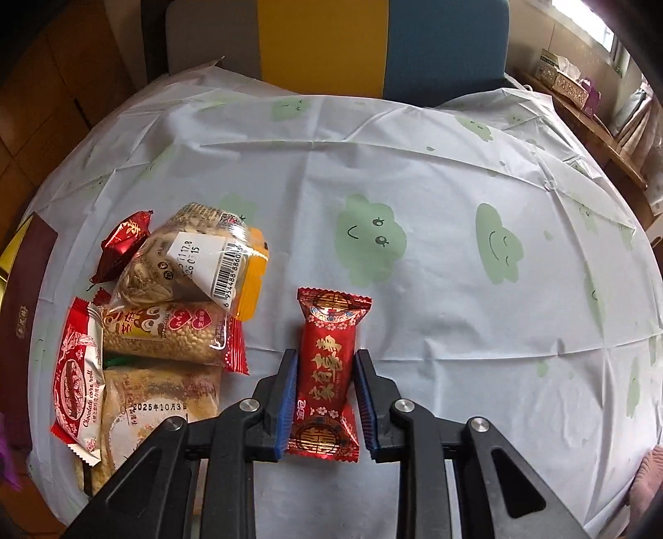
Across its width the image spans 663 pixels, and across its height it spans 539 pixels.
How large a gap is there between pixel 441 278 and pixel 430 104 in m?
0.73

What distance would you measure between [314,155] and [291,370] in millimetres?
165

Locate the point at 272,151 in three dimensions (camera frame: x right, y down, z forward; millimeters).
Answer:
(-44, -116, 189)

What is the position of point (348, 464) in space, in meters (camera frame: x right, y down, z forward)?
(0.011, 0.083, 0.100)

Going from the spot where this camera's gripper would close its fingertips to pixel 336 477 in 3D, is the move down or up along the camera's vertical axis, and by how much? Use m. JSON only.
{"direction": "down", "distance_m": 0.054}

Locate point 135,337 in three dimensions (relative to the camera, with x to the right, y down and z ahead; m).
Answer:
(-0.096, 0.024, 0.100)

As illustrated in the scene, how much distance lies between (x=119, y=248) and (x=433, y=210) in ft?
0.68

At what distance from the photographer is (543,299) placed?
0.431ft

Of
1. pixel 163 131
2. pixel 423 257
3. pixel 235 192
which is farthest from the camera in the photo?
pixel 163 131

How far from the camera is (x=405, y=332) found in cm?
12.8

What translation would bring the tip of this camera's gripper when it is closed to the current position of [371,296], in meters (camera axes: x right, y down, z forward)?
(0.024, -0.033, 0.008)

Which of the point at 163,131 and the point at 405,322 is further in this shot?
the point at 163,131

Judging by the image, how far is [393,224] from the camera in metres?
0.16

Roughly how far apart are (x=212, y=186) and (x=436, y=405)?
0.691ft

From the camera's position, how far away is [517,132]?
35.5cm

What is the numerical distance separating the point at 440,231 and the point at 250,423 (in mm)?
154

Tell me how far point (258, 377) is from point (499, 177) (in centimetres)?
25.2

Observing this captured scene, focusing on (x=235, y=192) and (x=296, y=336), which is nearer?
(x=296, y=336)

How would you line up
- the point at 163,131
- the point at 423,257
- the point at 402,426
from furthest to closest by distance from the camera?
the point at 163,131 > the point at 423,257 > the point at 402,426

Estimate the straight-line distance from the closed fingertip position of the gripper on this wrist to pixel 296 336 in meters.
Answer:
0.02

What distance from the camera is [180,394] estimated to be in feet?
0.32

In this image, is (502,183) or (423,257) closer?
(423,257)

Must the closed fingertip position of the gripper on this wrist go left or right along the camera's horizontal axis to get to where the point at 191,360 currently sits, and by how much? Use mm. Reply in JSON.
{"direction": "left", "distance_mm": 64}

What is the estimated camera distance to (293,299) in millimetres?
137

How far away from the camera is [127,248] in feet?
0.38

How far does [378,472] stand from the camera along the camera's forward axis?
98 mm

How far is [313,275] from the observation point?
0.469ft
